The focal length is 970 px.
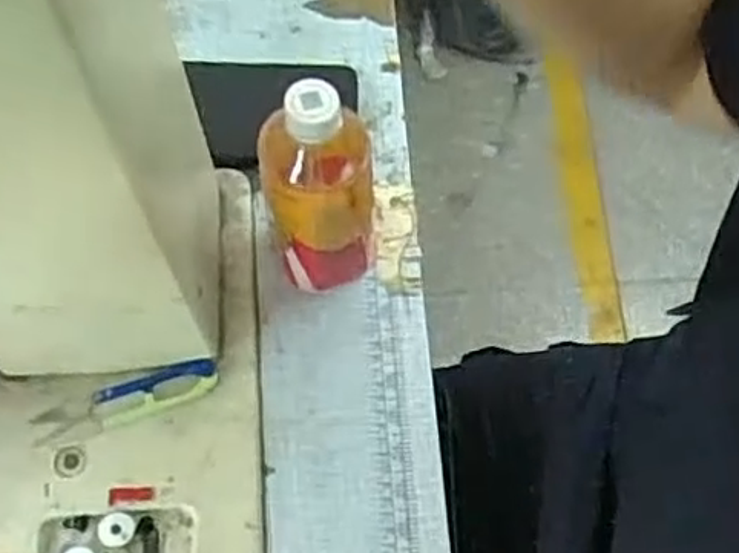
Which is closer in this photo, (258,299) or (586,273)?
(258,299)

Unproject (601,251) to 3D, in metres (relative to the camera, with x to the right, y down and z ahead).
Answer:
(0.369, -0.039, 1.515)

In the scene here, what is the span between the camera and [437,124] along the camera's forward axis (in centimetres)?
154.4

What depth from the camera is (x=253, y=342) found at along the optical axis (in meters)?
0.66

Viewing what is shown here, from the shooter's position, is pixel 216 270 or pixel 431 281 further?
pixel 431 281

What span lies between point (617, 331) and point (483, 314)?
211 millimetres

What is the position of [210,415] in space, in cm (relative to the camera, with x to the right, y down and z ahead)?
(-10.3, 9.2, 64.0)

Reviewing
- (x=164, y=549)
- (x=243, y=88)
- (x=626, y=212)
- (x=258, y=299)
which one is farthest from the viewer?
(x=626, y=212)

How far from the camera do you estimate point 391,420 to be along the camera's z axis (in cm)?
64.4

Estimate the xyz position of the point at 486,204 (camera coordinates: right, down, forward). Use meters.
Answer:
(0.186, -0.114, 1.528)

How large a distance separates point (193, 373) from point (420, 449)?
0.518 ft

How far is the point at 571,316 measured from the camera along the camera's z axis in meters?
1.48

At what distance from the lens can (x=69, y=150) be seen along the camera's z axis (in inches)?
16.50

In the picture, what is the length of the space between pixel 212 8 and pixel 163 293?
1.011 ft

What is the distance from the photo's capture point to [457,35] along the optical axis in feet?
5.02

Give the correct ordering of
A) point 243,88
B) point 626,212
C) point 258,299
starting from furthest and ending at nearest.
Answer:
point 626,212 → point 243,88 → point 258,299

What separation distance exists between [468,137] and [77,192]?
1149mm

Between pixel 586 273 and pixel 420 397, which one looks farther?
pixel 586 273

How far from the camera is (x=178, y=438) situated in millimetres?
634

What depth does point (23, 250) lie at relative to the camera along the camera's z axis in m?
0.49

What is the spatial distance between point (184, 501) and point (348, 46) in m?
0.36

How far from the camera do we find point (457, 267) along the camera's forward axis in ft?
4.93

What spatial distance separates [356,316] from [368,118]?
0.16 metres
